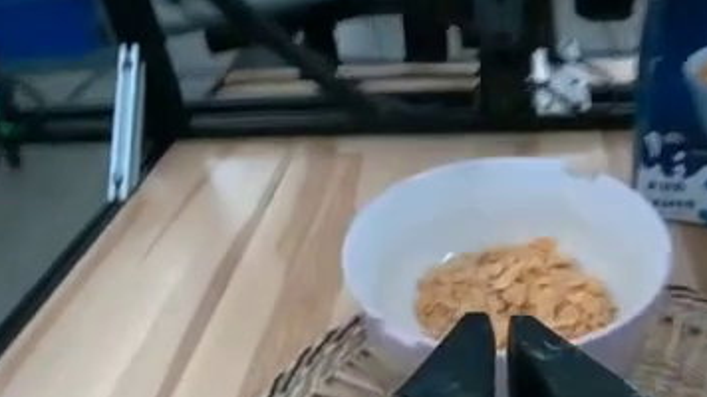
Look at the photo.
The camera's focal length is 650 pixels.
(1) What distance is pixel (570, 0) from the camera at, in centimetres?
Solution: That's 43.1 cm.
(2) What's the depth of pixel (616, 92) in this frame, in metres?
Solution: It's about 0.650 m away.
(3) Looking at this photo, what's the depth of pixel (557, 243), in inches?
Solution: Looks like 16.8 in.
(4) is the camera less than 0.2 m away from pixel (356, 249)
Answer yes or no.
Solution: No
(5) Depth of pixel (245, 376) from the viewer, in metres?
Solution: It's 0.432 m away.
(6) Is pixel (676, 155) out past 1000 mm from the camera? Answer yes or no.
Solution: No
